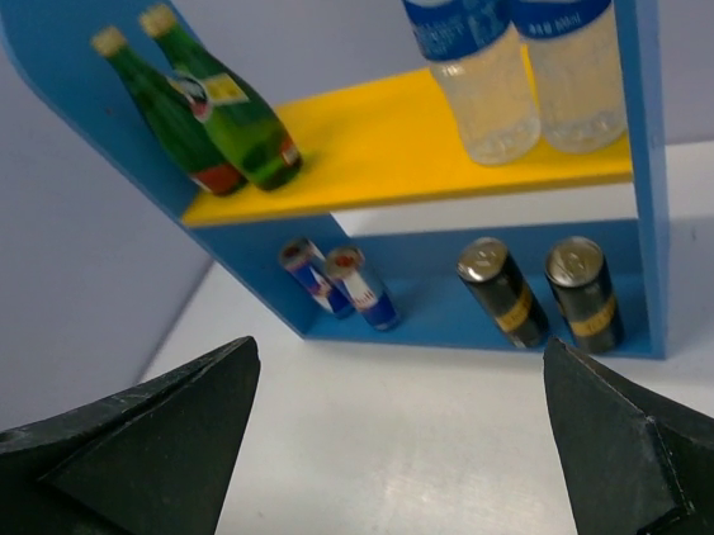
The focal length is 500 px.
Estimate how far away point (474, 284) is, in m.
0.504
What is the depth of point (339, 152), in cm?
51.7
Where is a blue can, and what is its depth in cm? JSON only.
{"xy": [299, 256], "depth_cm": 65.8}
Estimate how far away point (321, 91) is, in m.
0.836
